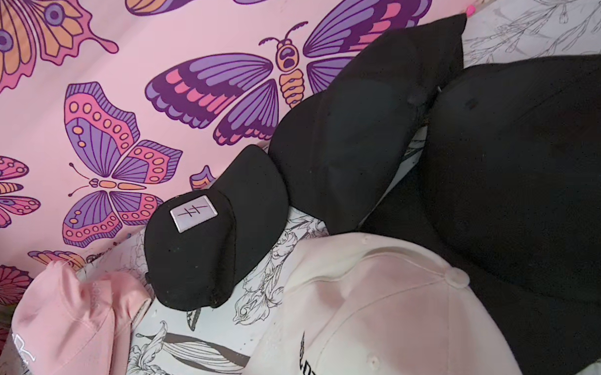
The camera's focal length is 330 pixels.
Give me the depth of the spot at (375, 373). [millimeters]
193
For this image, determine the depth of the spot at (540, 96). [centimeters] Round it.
21
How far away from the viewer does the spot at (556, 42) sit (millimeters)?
333
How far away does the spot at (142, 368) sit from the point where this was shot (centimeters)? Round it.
38
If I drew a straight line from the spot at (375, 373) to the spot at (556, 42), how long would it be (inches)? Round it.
13
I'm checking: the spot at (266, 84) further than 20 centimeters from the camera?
yes
